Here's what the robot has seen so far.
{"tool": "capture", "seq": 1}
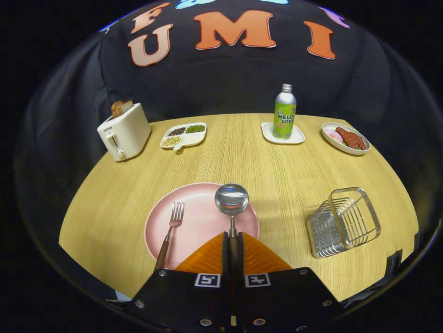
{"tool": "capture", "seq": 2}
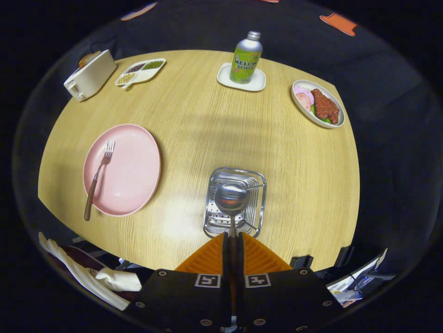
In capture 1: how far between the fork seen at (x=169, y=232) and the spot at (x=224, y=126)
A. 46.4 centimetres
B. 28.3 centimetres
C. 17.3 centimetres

A. 46.4 centimetres

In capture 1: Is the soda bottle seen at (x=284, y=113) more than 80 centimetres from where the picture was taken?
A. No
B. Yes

A. No

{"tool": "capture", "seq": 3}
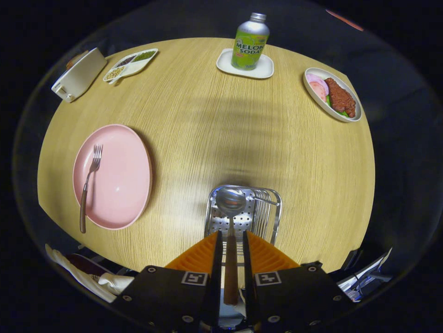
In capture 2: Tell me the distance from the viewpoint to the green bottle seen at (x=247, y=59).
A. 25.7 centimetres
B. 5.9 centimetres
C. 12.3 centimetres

A. 25.7 centimetres

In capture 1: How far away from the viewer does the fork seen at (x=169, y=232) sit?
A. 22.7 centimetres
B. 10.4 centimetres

A. 22.7 centimetres

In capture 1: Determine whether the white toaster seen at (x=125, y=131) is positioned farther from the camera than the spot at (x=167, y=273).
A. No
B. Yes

B. Yes

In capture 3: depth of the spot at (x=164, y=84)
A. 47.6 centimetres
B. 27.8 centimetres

B. 27.8 centimetres

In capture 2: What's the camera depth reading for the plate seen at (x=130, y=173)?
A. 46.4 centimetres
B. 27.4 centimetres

B. 27.4 centimetres

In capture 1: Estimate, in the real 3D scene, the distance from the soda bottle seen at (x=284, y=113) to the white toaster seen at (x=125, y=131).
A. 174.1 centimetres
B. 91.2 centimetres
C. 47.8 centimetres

C. 47.8 centimetres

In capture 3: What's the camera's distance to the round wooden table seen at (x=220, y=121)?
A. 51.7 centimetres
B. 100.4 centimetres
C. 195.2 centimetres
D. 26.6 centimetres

D. 26.6 centimetres

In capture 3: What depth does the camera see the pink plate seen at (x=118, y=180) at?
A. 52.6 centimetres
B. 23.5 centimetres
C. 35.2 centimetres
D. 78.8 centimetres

B. 23.5 centimetres

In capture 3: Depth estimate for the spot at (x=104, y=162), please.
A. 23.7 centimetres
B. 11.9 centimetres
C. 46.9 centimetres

A. 23.7 centimetres

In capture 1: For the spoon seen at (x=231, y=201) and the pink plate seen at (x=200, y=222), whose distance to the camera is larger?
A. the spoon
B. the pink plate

B. the pink plate

